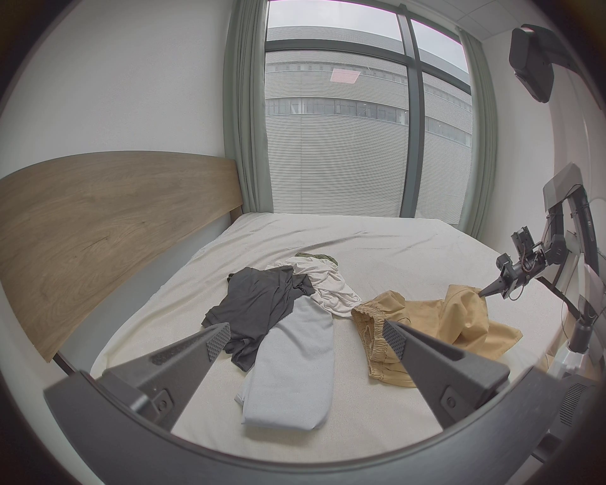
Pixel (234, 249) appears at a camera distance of 75.2 centimetres.
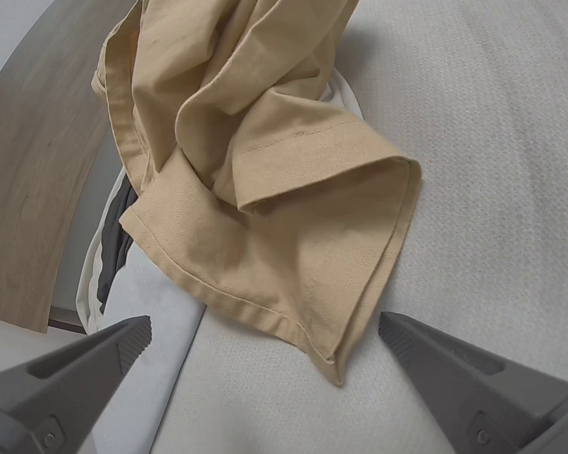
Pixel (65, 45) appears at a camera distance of 42.9 centimetres.
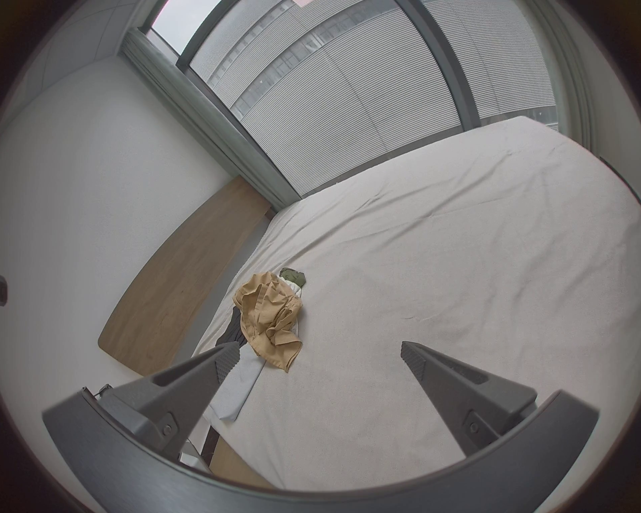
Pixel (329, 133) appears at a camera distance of 105.4 centimetres.
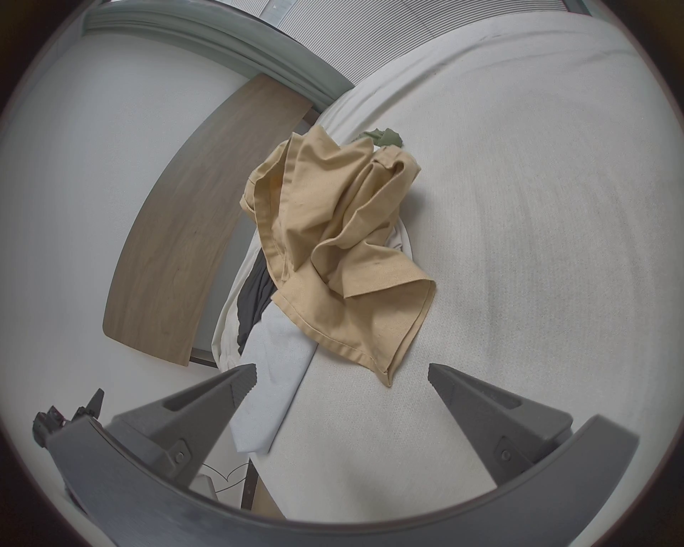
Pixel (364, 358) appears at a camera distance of 16.0 centimetres.
